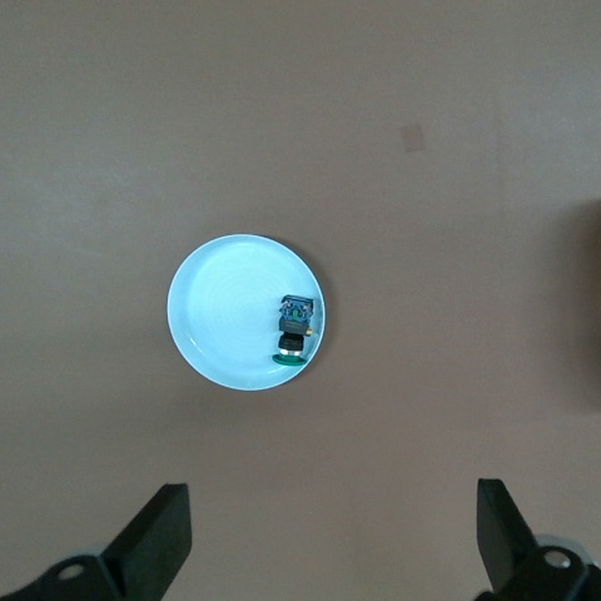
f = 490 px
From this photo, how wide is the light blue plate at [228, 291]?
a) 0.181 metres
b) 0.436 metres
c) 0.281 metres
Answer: a)
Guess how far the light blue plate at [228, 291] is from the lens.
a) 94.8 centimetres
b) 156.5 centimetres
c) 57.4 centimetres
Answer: c)
